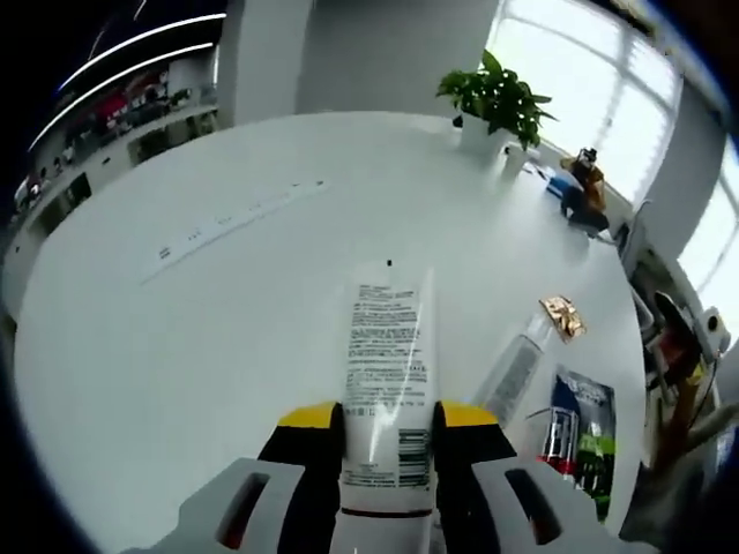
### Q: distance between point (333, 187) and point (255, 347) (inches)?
9.9 inches.

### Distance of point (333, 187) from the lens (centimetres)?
32.2 centimetres.

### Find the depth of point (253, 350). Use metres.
0.155 metres.

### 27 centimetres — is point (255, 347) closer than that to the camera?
Yes.

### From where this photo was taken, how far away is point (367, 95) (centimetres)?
215.8 centimetres.

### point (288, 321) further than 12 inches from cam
No.

